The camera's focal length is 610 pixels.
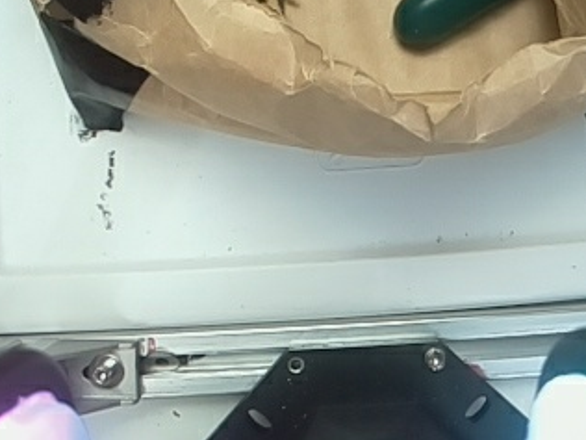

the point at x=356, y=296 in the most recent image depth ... 27.6 cm
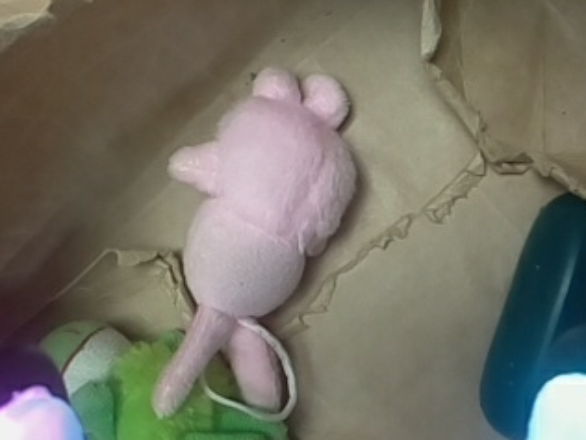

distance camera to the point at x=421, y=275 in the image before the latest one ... 27.5 cm
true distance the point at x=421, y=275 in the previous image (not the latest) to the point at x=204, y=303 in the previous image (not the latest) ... 9.8 cm
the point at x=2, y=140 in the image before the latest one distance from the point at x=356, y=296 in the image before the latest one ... 17.9 cm
